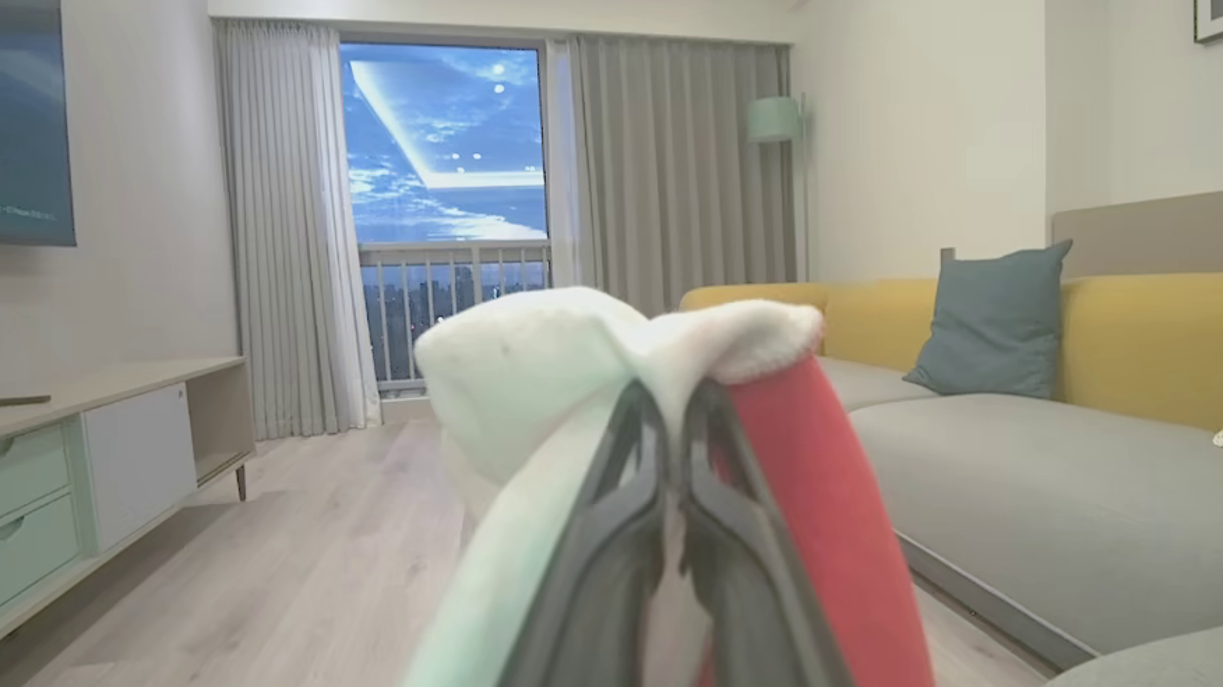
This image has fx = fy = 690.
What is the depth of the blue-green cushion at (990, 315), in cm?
200.0
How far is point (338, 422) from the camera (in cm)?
321.9
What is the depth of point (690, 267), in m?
3.759
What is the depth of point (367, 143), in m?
3.454
